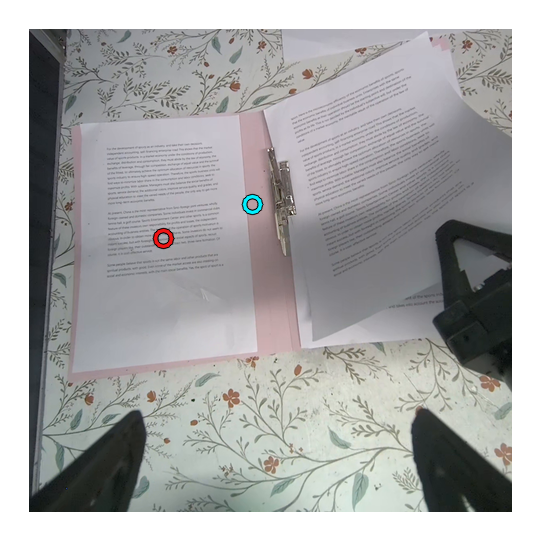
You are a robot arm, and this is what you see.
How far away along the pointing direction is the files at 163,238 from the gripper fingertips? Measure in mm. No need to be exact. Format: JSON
{"value_mm": 257}
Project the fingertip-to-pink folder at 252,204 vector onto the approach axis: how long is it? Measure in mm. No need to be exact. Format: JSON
{"value_mm": 283}
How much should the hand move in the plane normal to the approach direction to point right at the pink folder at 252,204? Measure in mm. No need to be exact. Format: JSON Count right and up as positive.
{"right_mm": -28, "up_mm": 3}
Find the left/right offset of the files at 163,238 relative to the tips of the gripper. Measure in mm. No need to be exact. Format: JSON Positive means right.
{"right_mm": -138}
